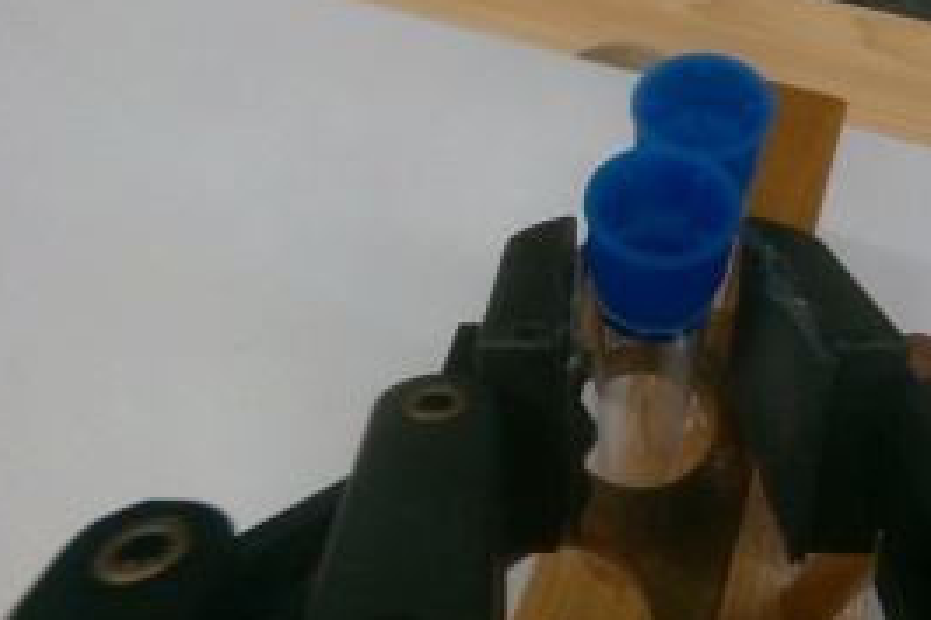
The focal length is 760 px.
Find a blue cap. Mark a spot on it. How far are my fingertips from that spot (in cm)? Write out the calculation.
Where the fingertips would meet: at (643, 288), depth ≈ 11.2 cm
Blue cap: at (663, 201), depth ≈ 7.3 cm
Forward = object depth - fingertip depth = 7.3 - 11.2 = -3.9 cm
Right of the fingertips ≈ -0.1 cm
Down from the fingertips ≈ -1.1 cm
Distance = sqrt(forward^2 + right^2 + down^2) = sqrt((-3.9)^2 + (-0.1)^2 + (-1.1)^2) = 4.1 cm
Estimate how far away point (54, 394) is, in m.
0.206
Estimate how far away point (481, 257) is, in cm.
23.0
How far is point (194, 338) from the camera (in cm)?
21.5
